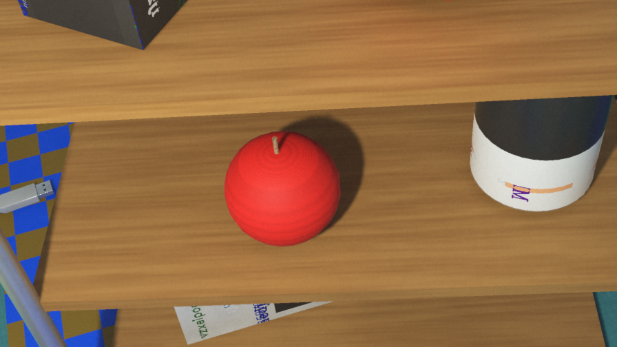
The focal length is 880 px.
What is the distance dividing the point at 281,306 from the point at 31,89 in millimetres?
279

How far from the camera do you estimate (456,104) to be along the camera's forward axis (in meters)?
0.524

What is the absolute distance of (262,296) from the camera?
0.448 m

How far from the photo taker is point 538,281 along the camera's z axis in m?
0.439

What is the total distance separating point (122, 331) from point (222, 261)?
172 millimetres

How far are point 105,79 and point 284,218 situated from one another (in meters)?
0.118

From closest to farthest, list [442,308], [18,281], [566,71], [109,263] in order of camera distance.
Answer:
[566,71] → [18,281] → [109,263] → [442,308]

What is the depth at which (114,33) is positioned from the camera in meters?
0.366

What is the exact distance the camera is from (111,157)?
0.519 meters

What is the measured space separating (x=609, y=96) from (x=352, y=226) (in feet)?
0.477

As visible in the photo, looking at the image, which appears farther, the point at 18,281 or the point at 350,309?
the point at 350,309

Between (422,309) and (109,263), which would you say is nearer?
(109,263)

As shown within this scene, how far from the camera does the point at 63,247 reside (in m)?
0.477

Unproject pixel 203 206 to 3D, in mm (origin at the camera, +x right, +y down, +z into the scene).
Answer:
(-58, 18, 488)

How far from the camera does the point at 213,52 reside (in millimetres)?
362

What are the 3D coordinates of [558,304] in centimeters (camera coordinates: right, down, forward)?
(16.6, 8.7, 58.8)

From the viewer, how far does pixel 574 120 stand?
1.351 feet

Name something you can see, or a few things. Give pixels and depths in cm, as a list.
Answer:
- plug [25,196]: 69.0 cm
